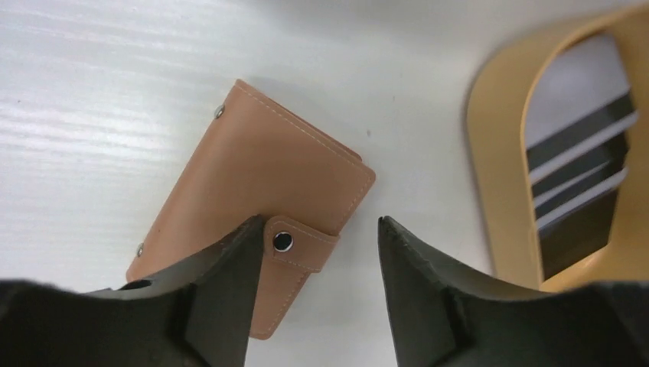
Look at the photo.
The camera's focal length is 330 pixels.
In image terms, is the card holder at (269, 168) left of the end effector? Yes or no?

yes

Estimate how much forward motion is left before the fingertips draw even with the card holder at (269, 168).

1.3 centimeters

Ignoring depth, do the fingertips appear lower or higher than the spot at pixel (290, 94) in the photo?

lower

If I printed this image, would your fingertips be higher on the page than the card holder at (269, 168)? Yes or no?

no

